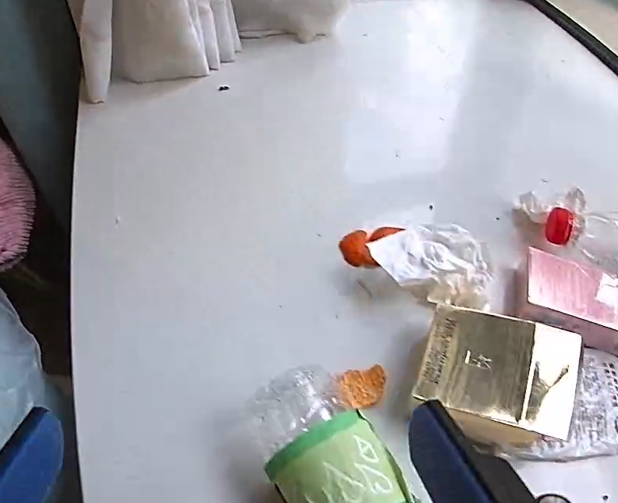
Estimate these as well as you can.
Q: Which one is deeper in the image, the gold box located at <496, 373> or the green label located at <340, 490>? Reply in plain English.
A: When the green label located at <340, 490> and the gold box located at <496, 373> are compared by camera distance, the farther is the gold box.
Q: For pixel <88, 483> and pixel <203, 357>, which is farther from the camera? Reply in plain English.
A: Seen from the camera, of pixel <88, 483> and pixel <203, 357> the further one is pixel <203, 357>.
Q: Of the two, pixel <87, 402> and pixel <163, 115>, which one is farther back? Reply in plain English.
A: Of the two, pixel <87, 402> and pixel <163, 115>, the farther is pixel <163, 115>.
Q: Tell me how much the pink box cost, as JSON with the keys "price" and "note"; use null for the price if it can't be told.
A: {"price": null, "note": "The photo doesn't show what the pink box cost."}
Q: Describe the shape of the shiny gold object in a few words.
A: a rectangular box
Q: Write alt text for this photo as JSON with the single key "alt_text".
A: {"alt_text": "A white surface with boxes, plastic bottles, crumpled wrapping and orange scraps, with white fabric at the far edge."}
